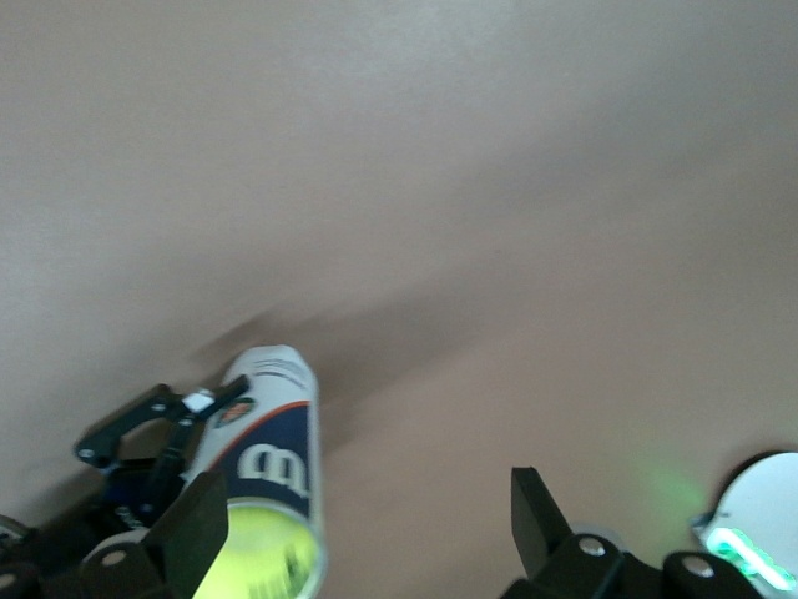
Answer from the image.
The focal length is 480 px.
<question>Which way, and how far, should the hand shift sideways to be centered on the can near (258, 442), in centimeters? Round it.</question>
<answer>left by 7 centimeters</answer>
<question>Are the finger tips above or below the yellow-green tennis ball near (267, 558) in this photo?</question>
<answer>above</answer>
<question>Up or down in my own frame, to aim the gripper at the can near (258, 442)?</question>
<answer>down</answer>
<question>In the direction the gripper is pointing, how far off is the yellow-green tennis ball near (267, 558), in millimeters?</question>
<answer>50 millimeters</answer>
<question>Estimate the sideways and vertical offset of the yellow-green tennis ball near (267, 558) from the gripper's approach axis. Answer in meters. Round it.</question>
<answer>left by 0.05 meters, down by 0.06 meters</answer>
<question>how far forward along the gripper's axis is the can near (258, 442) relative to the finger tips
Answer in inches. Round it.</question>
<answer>4 inches</answer>
